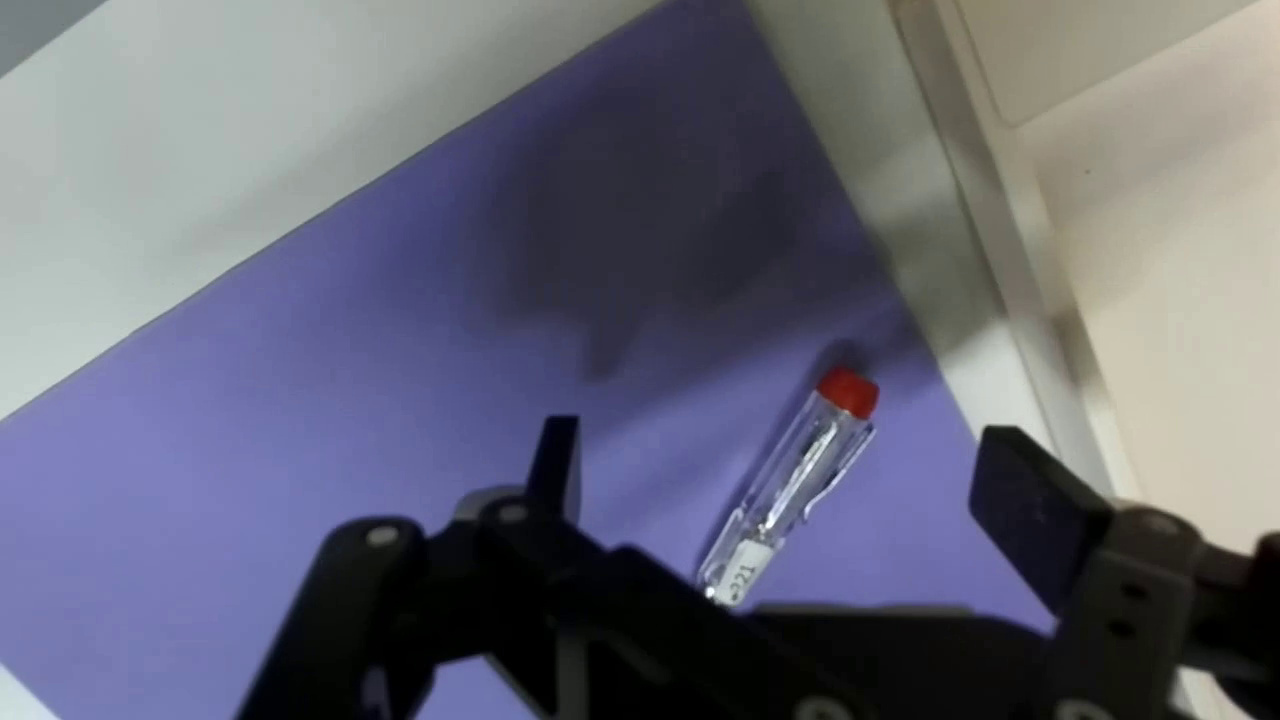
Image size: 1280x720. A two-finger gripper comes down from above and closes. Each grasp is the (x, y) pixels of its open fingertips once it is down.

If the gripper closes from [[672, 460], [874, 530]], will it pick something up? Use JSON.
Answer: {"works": true}

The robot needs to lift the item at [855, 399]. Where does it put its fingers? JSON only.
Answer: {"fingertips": [[705, 608], [872, 337]]}

